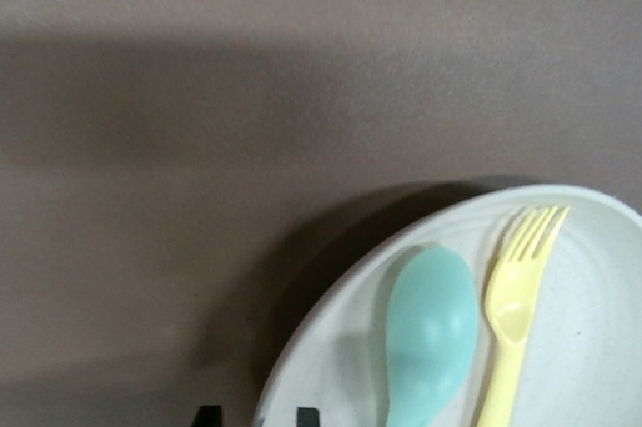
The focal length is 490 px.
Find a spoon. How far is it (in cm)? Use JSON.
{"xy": [432, 306], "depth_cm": 16.6}
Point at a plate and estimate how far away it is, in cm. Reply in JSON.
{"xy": [602, 348], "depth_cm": 22.4}
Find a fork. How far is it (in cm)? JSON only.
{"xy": [513, 284], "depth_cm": 19.0}
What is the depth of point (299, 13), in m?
0.135
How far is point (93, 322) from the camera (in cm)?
14.5
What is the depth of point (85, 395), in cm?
15.2
